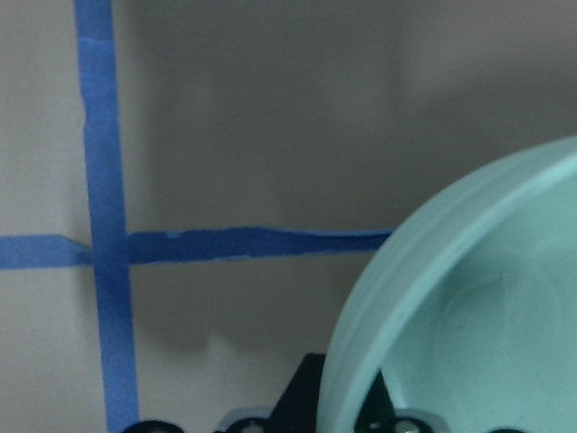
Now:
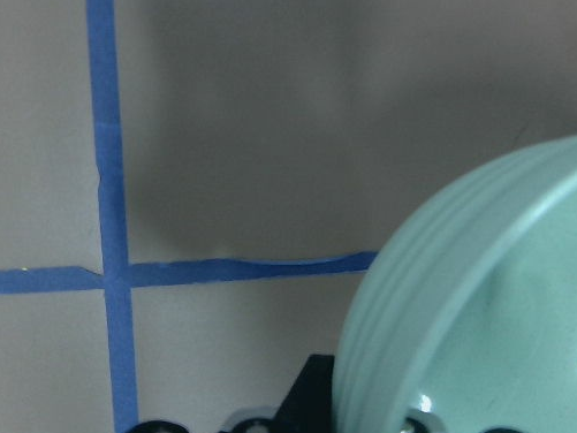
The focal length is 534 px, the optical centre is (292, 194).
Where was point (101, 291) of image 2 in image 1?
[90, 269]
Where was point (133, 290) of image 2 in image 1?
[131, 268]
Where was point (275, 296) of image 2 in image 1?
[320, 277]
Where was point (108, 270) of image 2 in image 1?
[99, 240]
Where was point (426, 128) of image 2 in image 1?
[524, 56]
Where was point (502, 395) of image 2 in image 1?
out of view
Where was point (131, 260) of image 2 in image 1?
[130, 229]
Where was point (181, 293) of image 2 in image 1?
[196, 272]
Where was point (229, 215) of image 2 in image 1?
[261, 169]
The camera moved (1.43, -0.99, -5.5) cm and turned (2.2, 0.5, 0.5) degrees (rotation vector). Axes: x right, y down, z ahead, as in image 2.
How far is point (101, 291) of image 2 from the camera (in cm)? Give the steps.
In image 1: (90, 269)
Lens distortion: small
Without the rotation = (90, 269) rotated by (-2.2, -0.5, -0.5) degrees = (84, 292)
Parallax in x = 84 - 101 = -17 px
Pixels from centre = 84 - 292 = -208 px
Depth = (focal length * move right - pixels from centre * move ahead) / parallax = (534 * 1.43 - (-208) * (-5.5)) / (-17) = (763.62 - 1144) / (-17) = -380.38 / (-17) = 22.4 cm
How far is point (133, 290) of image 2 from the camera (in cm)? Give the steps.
In image 1: (131, 268)
Lens distortion: small
Without the rotation = (131, 268) rotated by (-2.2, -0.5, -0.5) degrees = (126, 291)
Parallax in x = 126 - 133 = -7 px, too small to triangulate
Estimated depth ~ 21.3 cm
